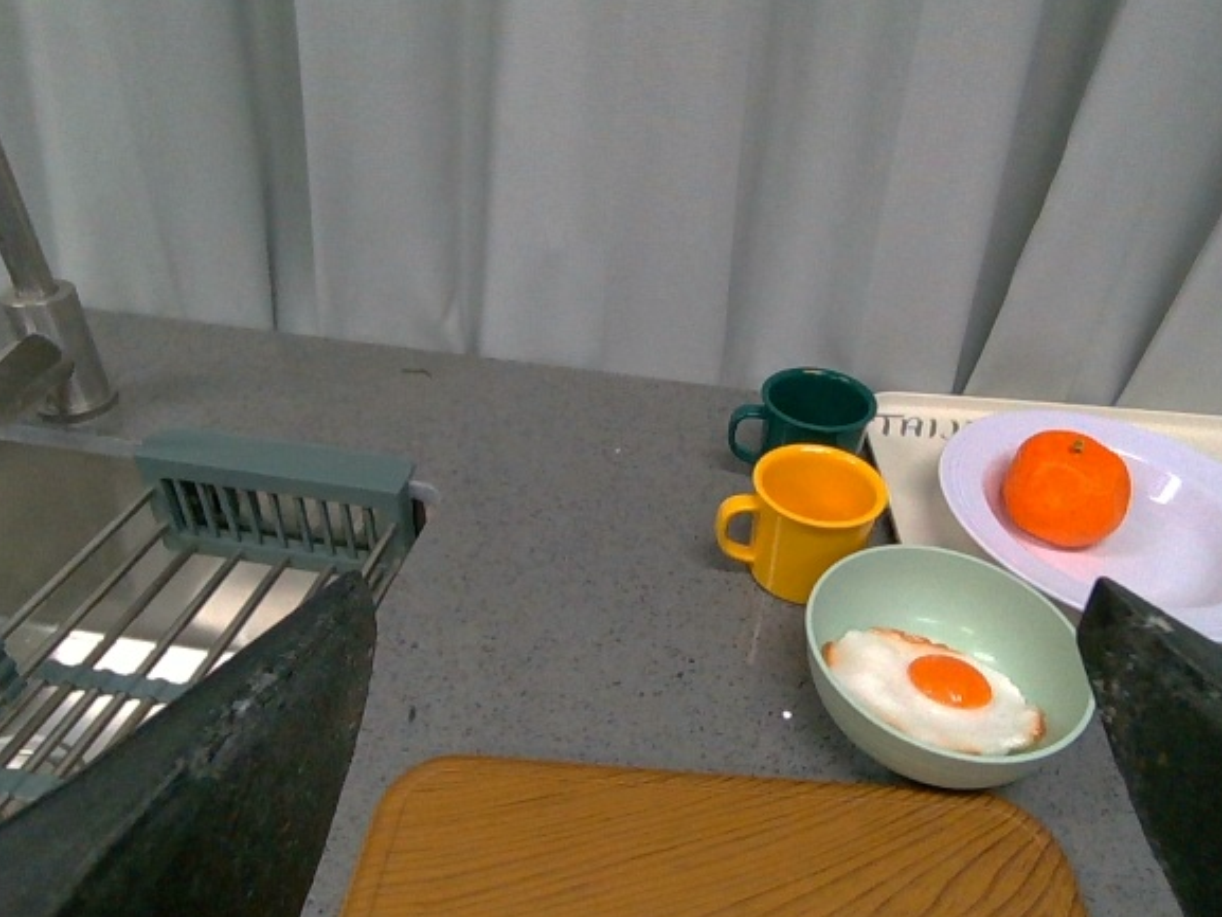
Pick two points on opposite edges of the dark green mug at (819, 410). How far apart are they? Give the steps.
True size ~ 9.9 cm
Edges: (729, 420), (876, 404)
Apparent size = sqrt((876 - 729)**2 + (420 - 404)**2) = 148 px
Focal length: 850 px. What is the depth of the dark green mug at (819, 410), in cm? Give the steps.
Distance = focal length * true size / apparent size = 850 * 9.9 / 148 = 56.9 cm
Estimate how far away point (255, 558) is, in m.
0.597
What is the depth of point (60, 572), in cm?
53.9
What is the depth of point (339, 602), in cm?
9.0
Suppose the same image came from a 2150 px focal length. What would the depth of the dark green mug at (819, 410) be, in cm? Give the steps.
Distance = focal length * true size / apparent size = 2150 * 9.9 / 148 = 143.8 cm
